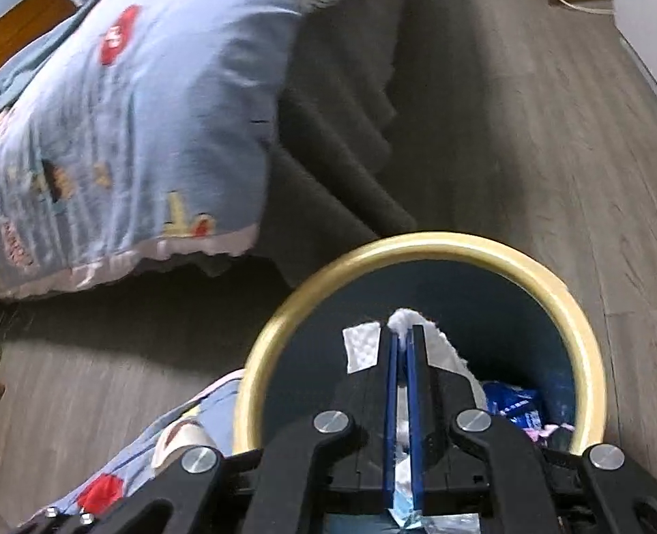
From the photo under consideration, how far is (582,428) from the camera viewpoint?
191 mm

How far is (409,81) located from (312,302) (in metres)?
0.814

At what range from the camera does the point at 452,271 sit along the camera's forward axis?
1.041ft

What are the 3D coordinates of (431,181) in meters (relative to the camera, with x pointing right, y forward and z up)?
(0.184, 0.727, 0.154)

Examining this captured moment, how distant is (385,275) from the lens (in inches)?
13.43

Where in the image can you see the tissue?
(441, 339)

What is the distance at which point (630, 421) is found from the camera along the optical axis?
1.205ft

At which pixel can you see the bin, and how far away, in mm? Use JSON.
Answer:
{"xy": [284, 331], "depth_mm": 340}

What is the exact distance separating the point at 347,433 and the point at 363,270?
26.5 cm

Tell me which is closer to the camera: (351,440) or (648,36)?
(351,440)

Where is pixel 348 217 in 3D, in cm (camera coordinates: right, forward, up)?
(2.3, 47.9, 5.7)

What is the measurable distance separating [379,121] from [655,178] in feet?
1.504

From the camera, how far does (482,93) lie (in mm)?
809

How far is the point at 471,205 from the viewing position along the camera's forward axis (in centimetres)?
65.7

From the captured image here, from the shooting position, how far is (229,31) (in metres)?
0.280

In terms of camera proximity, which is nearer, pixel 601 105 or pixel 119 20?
pixel 119 20

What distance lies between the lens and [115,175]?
441 millimetres

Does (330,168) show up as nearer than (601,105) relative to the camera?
Yes

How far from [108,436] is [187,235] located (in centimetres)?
68.7
